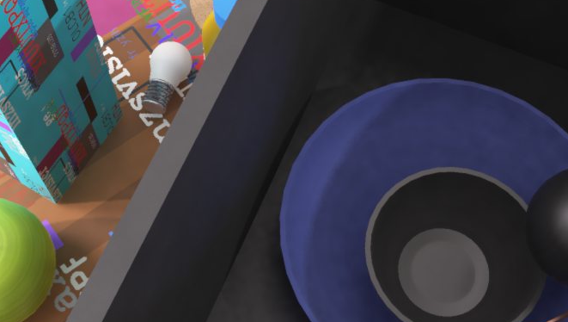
[request] How far does point x=337, y=199 lie from the point of view of this shot, in cm? No need to be exact.
[reply] 56 cm
[request] Depth to point x=304, y=155, please. Measure in cm. No need to be exact.
[reply] 54 cm
[request] In this picture, how far from the camera is the bulb at x=166, y=75, in cm? No need to be exact.
[reply] 58 cm
[request] which is nearer, point x=363, y=310 or point x=54, y=44
[reply] point x=54, y=44
[request] Please tell me the depth of the bowl at x=453, y=256 as seen from the camera. Measure in cm. No need to be exact.
[reply] 55 cm
[request] camera to point x=371, y=82 distance pls
Measure in cm. No need to be exact.
[reply] 61 cm
[request] Distance between the bowl at x=453, y=256 and the bulb at x=166, y=75 please
Measure in cm. No need to be exact.
[reply] 21 cm
